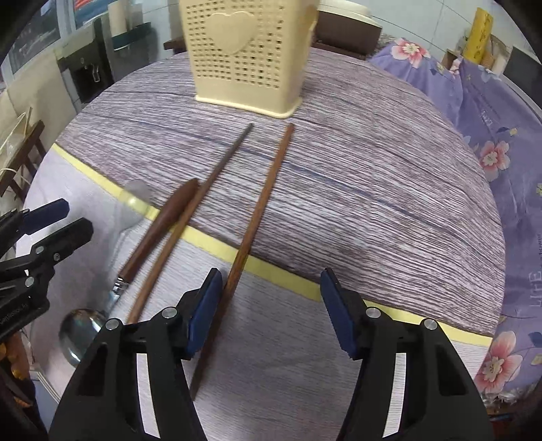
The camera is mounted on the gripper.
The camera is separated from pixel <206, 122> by 20.1 cm.
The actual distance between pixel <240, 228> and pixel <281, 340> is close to 7.8 cm.
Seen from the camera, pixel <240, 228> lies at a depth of 14.1 cm.
